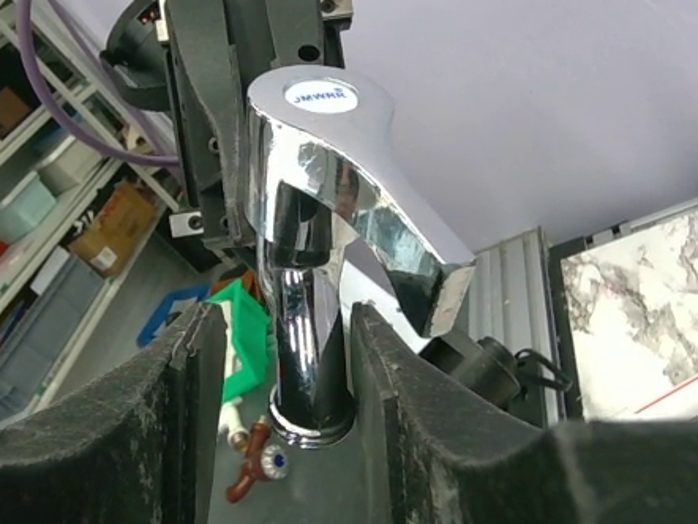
Q: What is the distance between the camera and the point at (0, 254), in centimeters? Leave out the unit.
A: 229.3
Q: Give the depth of the point at (471, 142) relative to the camera. (Unit: centimeters) Leave out the unit.
A: 68.9
Q: Find the distance between the point at (62, 289) and the point at (0, 180). (Unit: centimeters) Leave out the unit.
A: 55.8
Q: Is the point at (684, 327) more in the foreground than the point at (441, 79)? True or false?
A: true
Q: Which is the more distant of the point at (0, 180) and the point at (526, 379)?
A: point at (0, 180)
